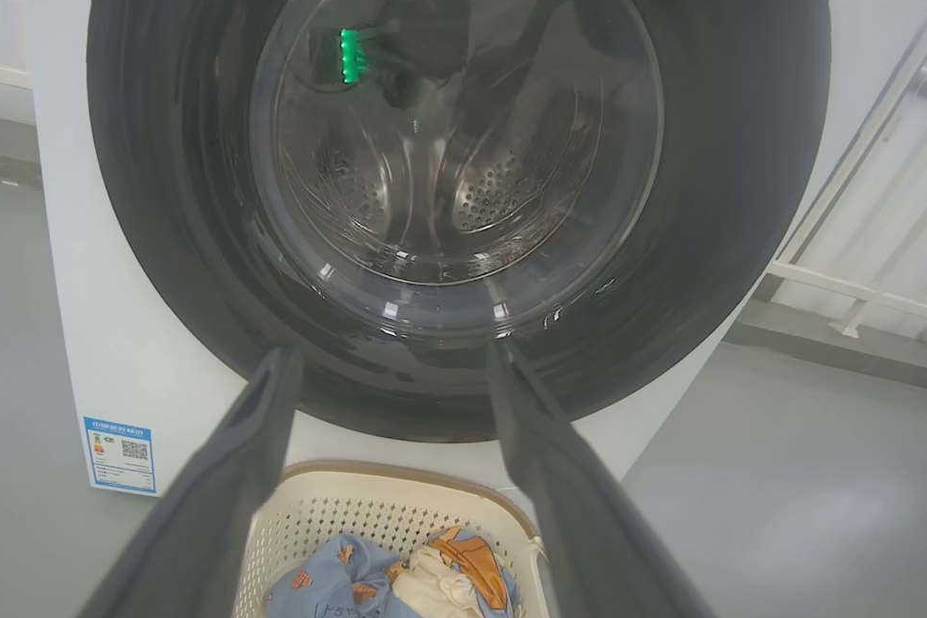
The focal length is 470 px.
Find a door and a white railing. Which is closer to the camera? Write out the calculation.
Door: pixel (750, 178), depth ≈ 30.0 cm
White railing: pixel (893, 293), depth ≈ 121.3 cm
Compare the depths: 30.0 < 121.3
Closer: door
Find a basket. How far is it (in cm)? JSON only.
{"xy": [370, 503], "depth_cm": 49.0}
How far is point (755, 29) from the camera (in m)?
0.259
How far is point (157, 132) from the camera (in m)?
0.299
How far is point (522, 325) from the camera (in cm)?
39.3
